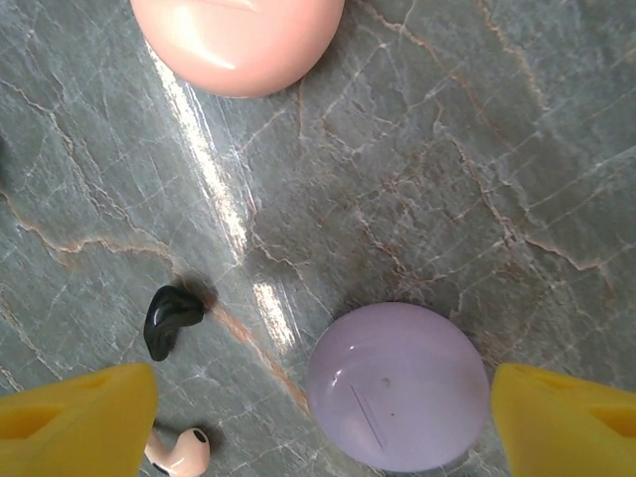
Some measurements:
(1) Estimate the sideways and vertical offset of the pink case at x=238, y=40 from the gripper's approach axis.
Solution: You'd move 1.8 centimetres left and 7.4 centimetres up.
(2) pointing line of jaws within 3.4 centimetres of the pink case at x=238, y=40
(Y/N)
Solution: N
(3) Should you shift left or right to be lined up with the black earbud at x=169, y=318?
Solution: Left, I think.
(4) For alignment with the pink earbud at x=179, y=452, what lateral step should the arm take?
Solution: It comes to 5.2 centimetres left.
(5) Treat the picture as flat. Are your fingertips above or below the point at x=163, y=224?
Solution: In the picture, the fingertips are below the point at x=163, y=224.
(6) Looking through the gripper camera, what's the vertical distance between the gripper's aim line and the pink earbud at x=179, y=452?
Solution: Offset is 5.8 centimetres down.
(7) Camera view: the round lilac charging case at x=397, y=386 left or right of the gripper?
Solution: Going by the photo, right.
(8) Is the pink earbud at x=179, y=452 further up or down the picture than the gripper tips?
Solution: In the picture, the pink earbud at x=179, y=452 appears further down.
